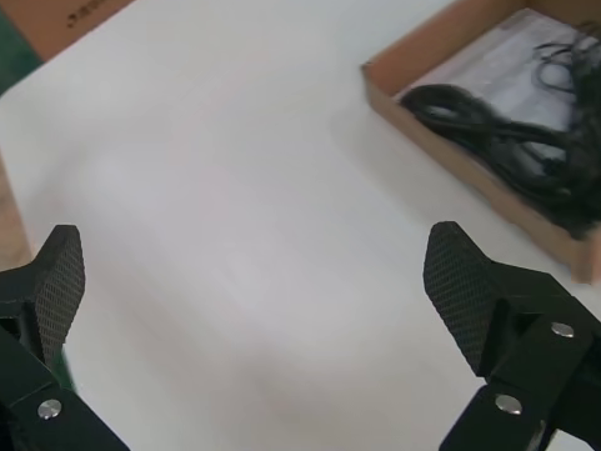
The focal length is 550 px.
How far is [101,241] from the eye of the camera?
0.549 meters

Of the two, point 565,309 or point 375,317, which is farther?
point 375,317

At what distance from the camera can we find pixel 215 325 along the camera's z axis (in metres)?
0.461

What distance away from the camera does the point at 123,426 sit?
1.438 feet

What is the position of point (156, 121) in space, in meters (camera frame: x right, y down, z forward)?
(-0.170, -0.122, 0.624)

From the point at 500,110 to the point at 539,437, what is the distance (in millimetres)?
449

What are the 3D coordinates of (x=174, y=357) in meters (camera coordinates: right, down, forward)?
(-0.108, 0.113, 0.457)

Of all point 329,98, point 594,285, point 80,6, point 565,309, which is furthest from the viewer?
point 80,6

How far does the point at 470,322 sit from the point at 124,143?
22.17 inches

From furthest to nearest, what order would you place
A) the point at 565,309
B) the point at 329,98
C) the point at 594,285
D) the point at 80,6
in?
1. the point at 80,6
2. the point at 329,98
3. the point at 594,285
4. the point at 565,309

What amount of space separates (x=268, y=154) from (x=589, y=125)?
0.269 meters

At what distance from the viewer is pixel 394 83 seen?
20.54 inches

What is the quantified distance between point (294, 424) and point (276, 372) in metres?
0.040

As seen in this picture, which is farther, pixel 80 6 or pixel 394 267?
pixel 80 6

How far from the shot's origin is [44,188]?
2.047 ft

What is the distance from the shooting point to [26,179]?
0.645m

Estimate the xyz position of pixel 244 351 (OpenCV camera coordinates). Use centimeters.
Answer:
(-4.7, 10.2, 44.2)

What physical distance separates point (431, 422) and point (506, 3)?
38.7cm

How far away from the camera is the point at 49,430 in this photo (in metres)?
0.073

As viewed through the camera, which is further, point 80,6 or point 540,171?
point 80,6

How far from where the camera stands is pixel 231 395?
42.6cm

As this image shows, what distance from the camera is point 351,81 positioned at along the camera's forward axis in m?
0.561

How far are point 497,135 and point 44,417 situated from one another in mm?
422
